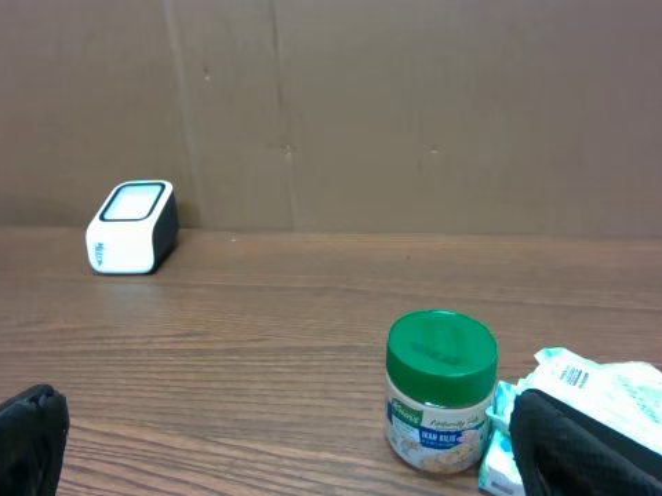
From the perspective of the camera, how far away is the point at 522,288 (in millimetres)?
485

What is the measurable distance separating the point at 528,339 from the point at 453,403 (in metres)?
0.184

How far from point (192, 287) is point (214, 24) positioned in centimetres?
33.2

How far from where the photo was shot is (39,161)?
0.693m

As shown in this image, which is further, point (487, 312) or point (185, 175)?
point (185, 175)

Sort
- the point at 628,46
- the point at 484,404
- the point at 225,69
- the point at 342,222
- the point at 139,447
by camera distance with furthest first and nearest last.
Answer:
the point at 342,222 > the point at 225,69 > the point at 628,46 > the point at 139,447 > the point at 484,404

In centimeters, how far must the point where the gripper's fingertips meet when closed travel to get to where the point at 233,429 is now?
25.7

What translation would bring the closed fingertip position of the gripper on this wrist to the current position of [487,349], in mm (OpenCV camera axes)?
(98, 25, 174)

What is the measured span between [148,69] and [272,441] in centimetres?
51.7

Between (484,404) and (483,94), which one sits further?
(483,94)

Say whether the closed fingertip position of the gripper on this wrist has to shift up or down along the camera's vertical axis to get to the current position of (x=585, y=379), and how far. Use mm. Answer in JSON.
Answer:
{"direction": "down", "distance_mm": 43}

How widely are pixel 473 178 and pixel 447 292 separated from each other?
0.592ft

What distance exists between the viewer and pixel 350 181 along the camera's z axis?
0.613m

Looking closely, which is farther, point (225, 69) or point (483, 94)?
point (225, 69)

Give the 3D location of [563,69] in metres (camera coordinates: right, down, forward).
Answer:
(0.258, -0.200, 0.515)

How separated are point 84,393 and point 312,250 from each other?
31.8 cm

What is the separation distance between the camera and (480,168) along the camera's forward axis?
1.896 ft

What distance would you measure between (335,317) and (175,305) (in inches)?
7.04

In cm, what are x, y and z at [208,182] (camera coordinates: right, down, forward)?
(-18.1, -9.7, 65.0)

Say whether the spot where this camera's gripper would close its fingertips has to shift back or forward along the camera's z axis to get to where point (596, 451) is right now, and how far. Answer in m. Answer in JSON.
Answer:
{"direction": "back", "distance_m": 0.022}

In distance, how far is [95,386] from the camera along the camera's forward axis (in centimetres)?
36.7

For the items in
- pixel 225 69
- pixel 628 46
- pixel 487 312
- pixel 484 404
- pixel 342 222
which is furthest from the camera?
pixel 342 222

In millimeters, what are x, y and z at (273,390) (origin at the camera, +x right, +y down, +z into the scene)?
(-47, 115, 358)

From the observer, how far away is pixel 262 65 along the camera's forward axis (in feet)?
1.854

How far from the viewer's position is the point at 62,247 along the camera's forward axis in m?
0.642

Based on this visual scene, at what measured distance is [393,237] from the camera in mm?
617

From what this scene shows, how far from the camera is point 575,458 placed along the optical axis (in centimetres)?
7.7
